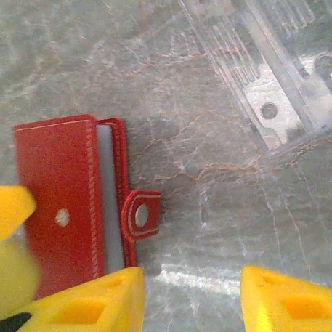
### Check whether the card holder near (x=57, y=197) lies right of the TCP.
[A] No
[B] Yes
[A]

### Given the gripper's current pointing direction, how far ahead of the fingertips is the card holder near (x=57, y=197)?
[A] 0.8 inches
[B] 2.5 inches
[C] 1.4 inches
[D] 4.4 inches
[B]

